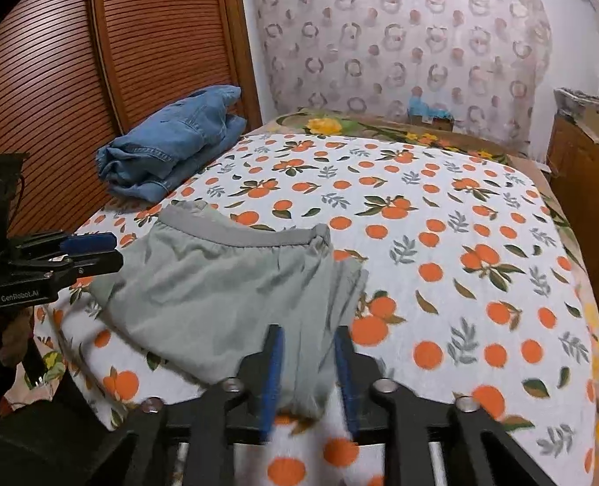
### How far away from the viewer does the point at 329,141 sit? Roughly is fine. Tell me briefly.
About 45 cm.

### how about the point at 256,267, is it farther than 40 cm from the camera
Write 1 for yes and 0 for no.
0

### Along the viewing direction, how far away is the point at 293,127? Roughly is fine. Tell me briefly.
Roughly 126 cm from the viewpoint.

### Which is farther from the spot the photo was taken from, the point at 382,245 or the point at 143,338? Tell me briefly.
That would be the point at 382,245.

